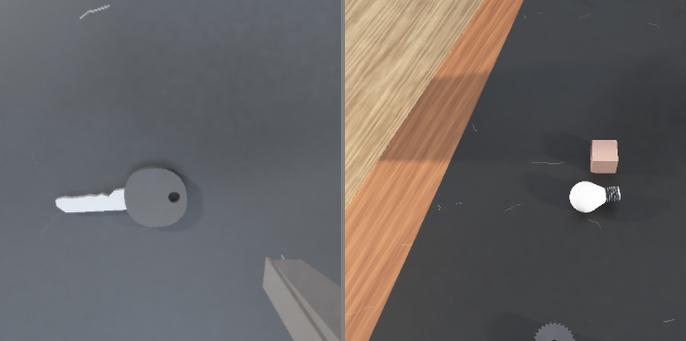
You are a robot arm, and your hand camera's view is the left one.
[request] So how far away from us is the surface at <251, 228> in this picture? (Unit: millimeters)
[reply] Estimated at 140 mm.
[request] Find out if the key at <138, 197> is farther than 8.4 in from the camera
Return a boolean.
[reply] False
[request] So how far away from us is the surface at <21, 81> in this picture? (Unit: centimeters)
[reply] Depth: 12.7 cm.
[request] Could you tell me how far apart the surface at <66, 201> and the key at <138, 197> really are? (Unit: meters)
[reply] Estimated: 0.025 m.
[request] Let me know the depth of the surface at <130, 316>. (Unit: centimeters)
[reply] Maybe 15.4 cm.
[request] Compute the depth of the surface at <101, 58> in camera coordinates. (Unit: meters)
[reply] Approximately 0.124 m.
